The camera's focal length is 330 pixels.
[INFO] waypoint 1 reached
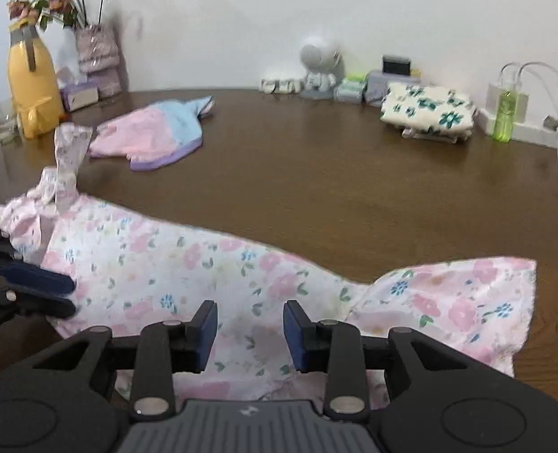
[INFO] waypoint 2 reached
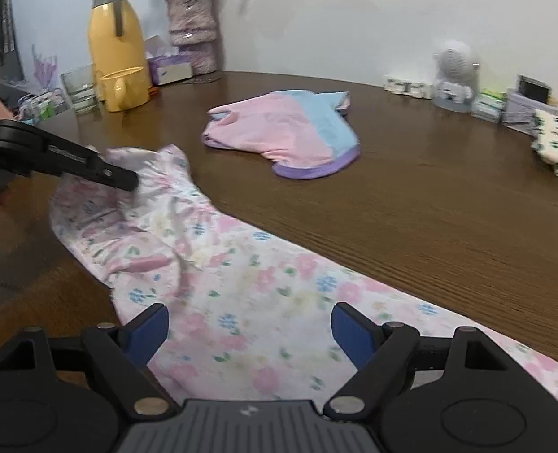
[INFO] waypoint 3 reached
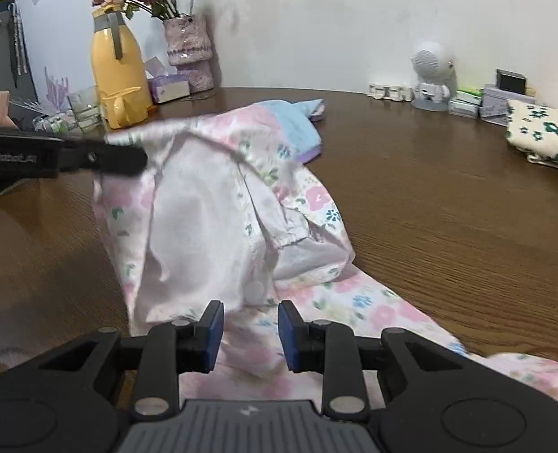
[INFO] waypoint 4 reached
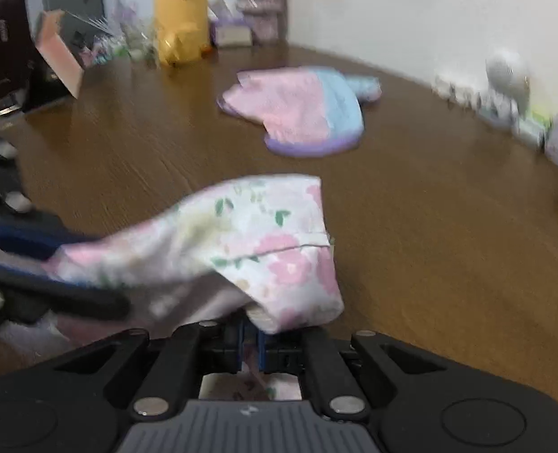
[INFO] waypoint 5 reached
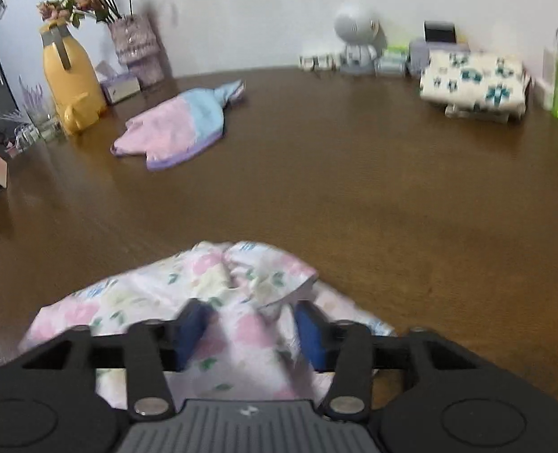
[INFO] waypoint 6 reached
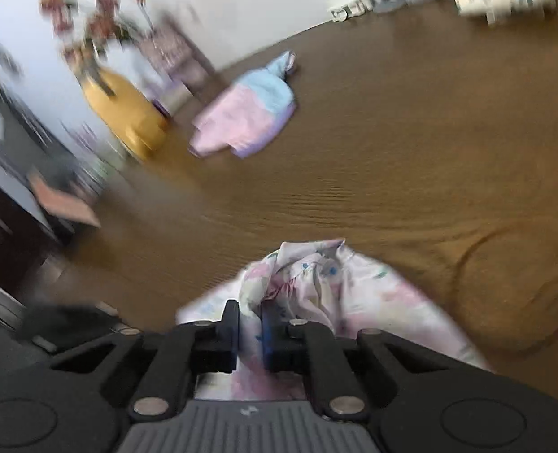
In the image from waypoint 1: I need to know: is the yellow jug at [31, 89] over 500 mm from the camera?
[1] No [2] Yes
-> 2
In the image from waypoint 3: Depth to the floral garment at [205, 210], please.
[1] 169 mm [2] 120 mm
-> 1
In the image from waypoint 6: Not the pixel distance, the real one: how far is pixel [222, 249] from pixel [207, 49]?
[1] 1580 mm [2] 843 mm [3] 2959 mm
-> 2
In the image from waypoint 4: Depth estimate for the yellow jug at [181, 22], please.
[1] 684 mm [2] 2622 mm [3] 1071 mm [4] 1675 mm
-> 1
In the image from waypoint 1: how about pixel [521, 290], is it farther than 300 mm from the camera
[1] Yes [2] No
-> 2
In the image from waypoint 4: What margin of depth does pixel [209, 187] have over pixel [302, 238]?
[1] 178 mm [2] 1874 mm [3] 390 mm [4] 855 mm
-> 1
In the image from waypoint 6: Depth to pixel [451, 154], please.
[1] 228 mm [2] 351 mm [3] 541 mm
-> 1
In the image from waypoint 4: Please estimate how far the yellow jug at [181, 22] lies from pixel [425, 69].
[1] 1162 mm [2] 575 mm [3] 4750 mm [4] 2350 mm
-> 2
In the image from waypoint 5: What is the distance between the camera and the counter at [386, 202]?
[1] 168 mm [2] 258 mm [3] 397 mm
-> 2
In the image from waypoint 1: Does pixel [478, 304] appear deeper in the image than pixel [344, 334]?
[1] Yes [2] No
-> 1
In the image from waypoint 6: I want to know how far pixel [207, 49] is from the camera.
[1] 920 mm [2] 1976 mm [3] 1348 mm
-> 1
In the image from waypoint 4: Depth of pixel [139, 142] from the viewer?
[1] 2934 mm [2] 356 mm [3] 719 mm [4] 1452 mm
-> 2
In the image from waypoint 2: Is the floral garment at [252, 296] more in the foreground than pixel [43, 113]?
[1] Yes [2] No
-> 1
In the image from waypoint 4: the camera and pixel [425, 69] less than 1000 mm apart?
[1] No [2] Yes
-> 2
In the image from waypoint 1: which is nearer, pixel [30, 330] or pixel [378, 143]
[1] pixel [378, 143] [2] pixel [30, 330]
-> 2
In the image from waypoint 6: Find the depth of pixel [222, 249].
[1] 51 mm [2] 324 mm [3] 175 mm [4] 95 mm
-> 2
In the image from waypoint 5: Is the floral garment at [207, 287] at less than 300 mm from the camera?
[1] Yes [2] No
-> 1
